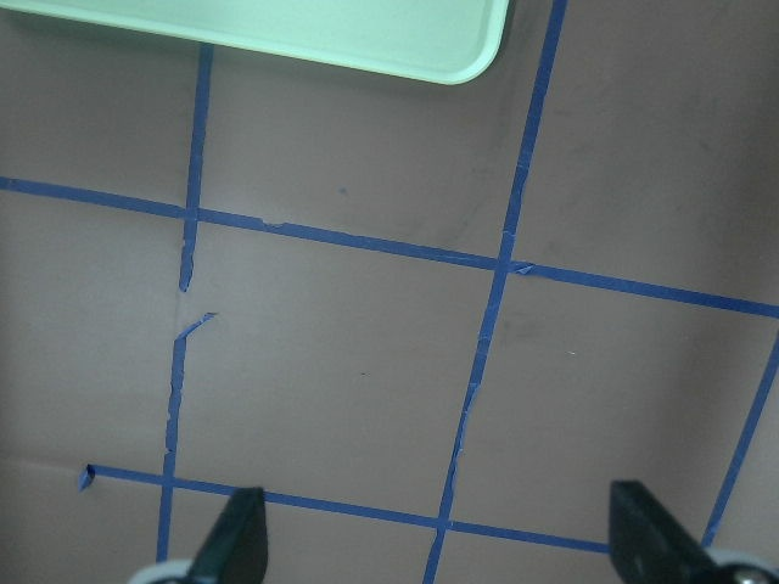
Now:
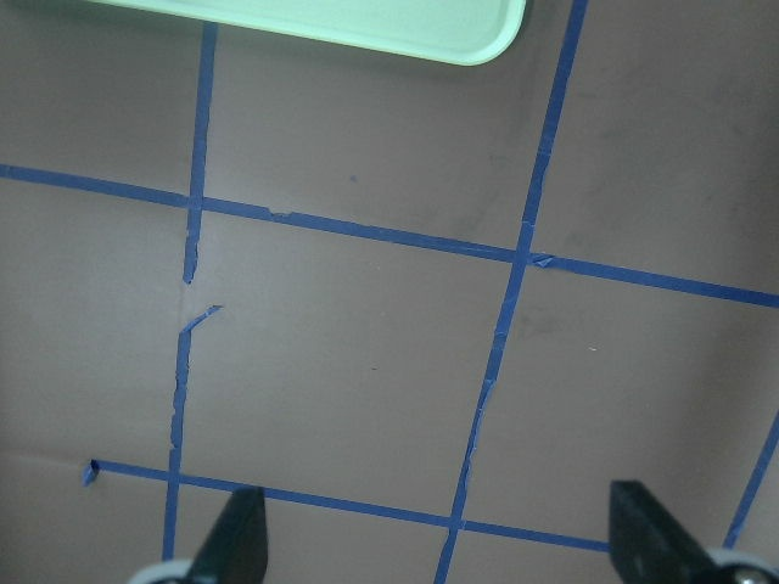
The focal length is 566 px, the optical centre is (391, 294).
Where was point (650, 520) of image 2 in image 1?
on the gripper
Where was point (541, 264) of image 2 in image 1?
[521, 272]
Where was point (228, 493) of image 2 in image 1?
[222, 496]
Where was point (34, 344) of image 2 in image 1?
[33, 352]
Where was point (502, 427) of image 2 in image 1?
[486, 429]
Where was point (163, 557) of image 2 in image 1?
[158, 560]
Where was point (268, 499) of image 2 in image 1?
[264, 500]
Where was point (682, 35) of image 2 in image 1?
[650, 57]
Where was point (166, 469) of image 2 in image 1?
[160, 473]
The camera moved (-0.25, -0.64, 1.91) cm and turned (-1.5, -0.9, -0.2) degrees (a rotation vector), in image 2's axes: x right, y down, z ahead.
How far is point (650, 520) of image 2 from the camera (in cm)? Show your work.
Match in image 1: it moves with the camera, so can't triangulate
Depth ≈ 12.3 cm
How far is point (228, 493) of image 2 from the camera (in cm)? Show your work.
Match in image 1: (222, 496)
Lens distortion: small
Corrected for the turn = (222, 496) rotated by (1.5, 0.9, 0.2) degrees = (232, 478)
Disparity in y = 478 − 493 = -15 px
Pixels from centre = 478 − 294 = 184 px
Depth = (focal length × move down − pixels from centre × move ahead) / disparity = (566 × (-0.64) − 184 × 1.91) / (-15) = (-362.24 − 351.44) / (-15) = -713.68 / (-15) = 47.6 cm
